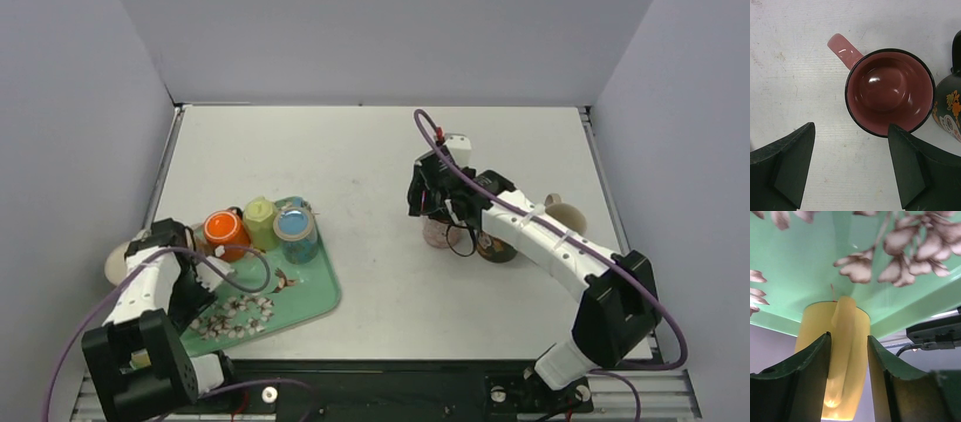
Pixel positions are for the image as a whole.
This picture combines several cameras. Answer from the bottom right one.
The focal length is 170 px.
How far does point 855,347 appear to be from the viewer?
0.539ft

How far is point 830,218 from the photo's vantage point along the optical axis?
9.6cm

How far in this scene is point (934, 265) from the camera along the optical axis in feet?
0.397

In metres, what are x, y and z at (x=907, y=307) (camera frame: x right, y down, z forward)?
(0.050, -0.009, 0.169)

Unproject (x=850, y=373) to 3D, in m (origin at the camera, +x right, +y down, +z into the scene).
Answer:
(-0.004, 0.052, 0.155)

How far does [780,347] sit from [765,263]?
17.3 centimetres

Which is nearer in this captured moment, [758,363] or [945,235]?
[945,235]

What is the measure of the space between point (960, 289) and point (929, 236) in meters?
0.054

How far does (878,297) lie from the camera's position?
0.159 m

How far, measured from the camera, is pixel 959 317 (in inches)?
7.08

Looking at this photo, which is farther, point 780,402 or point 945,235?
point 945,235

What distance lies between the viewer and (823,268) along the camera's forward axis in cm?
13.1

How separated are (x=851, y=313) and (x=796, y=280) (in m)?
0.055

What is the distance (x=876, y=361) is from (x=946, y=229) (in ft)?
0.272

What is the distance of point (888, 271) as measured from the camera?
0.130m

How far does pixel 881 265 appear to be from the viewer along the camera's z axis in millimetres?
125

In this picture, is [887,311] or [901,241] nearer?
[901,241]
